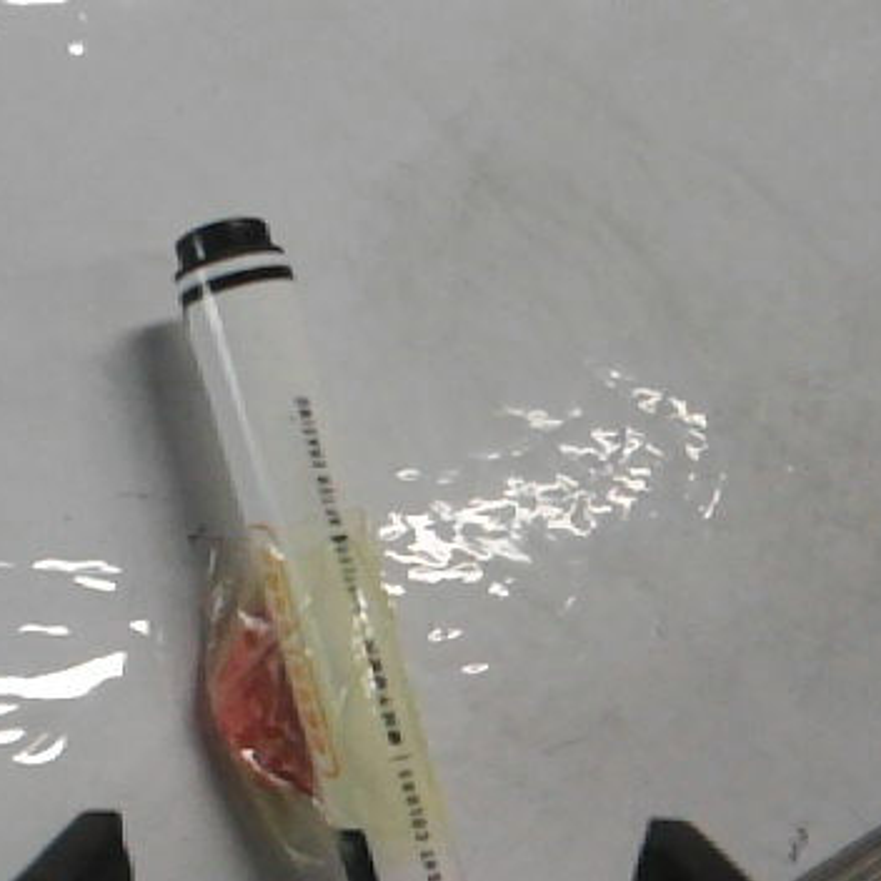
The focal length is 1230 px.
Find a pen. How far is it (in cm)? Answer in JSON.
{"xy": [379, 799], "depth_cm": 16.2}
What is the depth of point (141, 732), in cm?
17.5
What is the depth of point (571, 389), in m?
0.223
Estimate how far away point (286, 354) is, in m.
0.163
